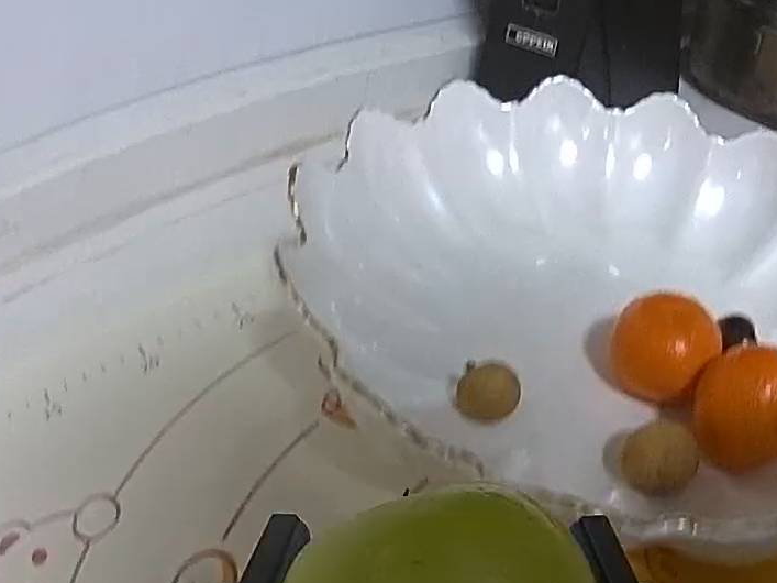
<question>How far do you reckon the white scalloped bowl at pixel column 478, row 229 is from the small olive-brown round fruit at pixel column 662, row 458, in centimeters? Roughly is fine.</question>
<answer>16 centimeters.</answer>
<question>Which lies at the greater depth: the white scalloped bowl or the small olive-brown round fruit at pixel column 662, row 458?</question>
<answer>The white scalloped bowl.</answer>
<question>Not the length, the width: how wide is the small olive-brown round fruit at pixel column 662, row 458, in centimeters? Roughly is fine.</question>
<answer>3 centimeters.</answer>
